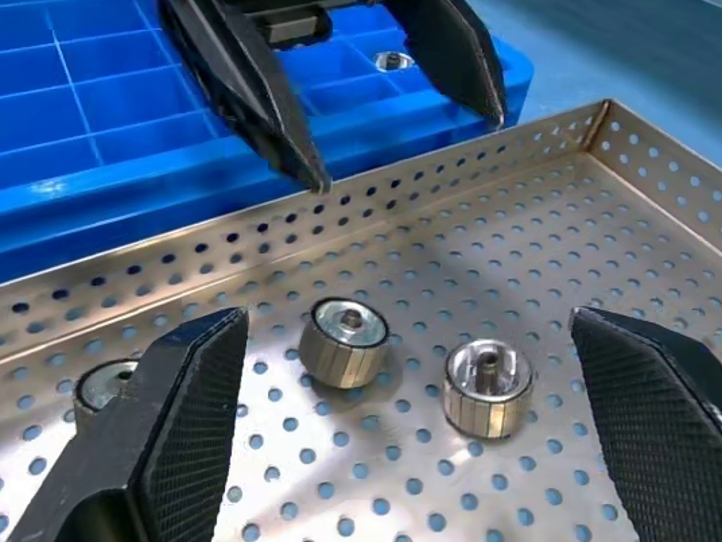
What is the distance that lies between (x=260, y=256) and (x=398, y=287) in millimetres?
69

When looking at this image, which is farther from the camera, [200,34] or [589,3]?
[589,3]

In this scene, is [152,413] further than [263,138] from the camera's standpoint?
No

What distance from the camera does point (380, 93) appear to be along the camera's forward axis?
330 millimetres

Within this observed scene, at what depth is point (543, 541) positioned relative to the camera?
7.57 inches

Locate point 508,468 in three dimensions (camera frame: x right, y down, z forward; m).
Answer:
(0.058, 0.077, 0.209)

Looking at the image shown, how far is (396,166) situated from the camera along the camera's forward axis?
0.270 meters

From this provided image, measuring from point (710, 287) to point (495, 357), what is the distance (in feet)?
0.505

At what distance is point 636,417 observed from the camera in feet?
0.264

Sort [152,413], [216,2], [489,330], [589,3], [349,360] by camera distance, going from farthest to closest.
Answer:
[589,3] > [489,330] > [349,360] > [216,2] > [152,413]

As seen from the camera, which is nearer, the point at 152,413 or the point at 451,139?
the point at 152,413

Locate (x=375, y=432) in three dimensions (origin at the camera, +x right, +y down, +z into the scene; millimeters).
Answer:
(6, 65, 213)

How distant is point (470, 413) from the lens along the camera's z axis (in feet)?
0.673

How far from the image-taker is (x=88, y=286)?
0.215 m

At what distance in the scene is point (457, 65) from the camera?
7.23 inches

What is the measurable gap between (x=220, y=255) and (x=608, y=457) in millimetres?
190

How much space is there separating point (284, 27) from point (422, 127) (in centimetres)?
11.8

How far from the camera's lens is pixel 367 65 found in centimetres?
33.9

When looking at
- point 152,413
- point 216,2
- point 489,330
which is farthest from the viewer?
point 489,330

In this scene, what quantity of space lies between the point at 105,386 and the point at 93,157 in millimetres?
134

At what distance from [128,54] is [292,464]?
28.2cm

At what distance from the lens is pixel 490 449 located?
21.4 centimetres

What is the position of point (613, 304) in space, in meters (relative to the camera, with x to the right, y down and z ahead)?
(0.127, 0.017, 0.269)
